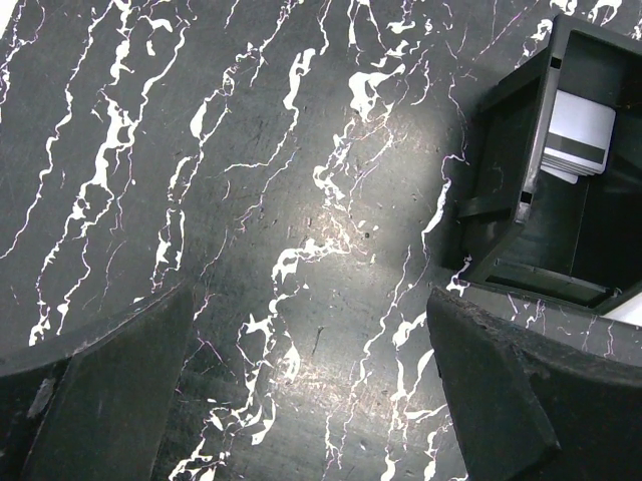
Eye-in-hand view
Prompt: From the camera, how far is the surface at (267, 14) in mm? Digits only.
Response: 304

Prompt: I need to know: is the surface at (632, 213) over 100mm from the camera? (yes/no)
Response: Yes

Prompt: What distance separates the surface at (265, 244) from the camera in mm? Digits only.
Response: 298

